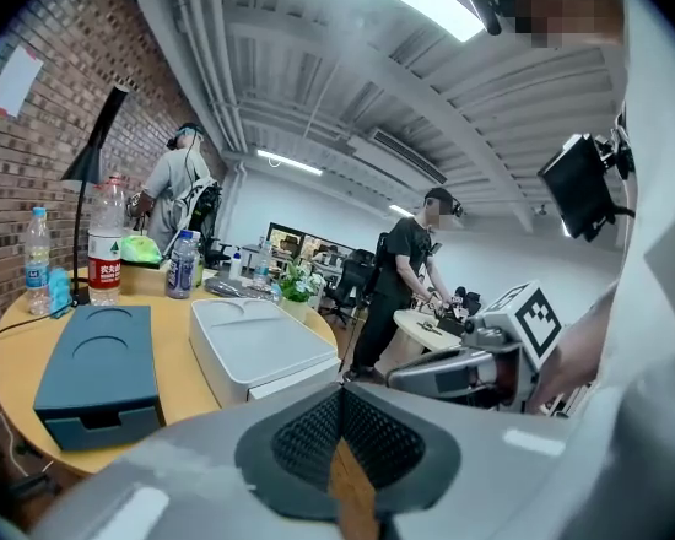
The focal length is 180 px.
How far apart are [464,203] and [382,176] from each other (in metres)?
1.79

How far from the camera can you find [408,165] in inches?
96.10

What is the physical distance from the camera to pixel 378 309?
4.448 ft

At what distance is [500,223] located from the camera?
297.2 cm

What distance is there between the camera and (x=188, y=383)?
0.699 ft

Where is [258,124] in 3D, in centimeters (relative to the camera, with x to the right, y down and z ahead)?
(-120.1, -229.6, 240.5)

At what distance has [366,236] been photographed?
4.62m

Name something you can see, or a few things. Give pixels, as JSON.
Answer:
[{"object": "black lamp", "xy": [95, 167]}]

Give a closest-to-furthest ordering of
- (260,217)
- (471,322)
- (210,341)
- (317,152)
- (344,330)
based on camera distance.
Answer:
(471,322), (210,341), (344,330), (317,152), (260,217)

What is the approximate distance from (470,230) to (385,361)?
342.5 cm

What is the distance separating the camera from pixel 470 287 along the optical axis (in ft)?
10.86

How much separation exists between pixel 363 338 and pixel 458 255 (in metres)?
3.48

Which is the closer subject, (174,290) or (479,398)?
(479,398)

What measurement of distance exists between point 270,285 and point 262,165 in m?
3.76

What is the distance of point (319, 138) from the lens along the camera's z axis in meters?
2.63

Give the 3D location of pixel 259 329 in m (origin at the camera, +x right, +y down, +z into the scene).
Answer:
(-0.142, 0.107, 0.311)

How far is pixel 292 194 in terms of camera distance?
162.94 inches

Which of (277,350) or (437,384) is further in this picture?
(277,350)
